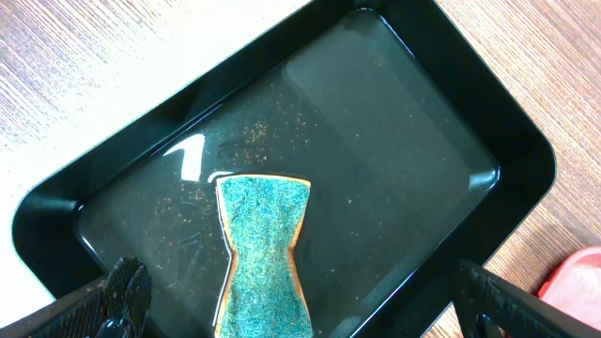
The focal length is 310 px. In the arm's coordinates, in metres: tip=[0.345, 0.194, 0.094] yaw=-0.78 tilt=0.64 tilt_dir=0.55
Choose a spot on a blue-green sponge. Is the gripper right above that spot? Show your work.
Blue-green sponge: at (263, 249)
Going straight down, the gripper lands at: (276, 255)
Error right in the image ≈ -0.007 m
Error up in the image ≈ 0.003 m
Image right, in the arm's axes = (cos(yaw), sin(yaw)) = (cos(-0.78), sin(-0.78)) = (0.711, -0.703)
Image up, in the arm's axes = (-sin(yaw), cos(yaw)) = (0.703, 0.711)
Move = error right * image right + error up * image up = -0.007 * (0.711, -0.703) + 0.003 * (0.703, 0.711) = (-0.003, 0.007) m
Target = tip + move = (0.345, 0.194) + (-0.003, 0.007) = (0.342, 0.201) m
Length of the move = sqrt((-0.003)^2 + 0.007^2) = 0.008 m
Lined up (within 0.02 m)? 0.008 < 0.02, so yes
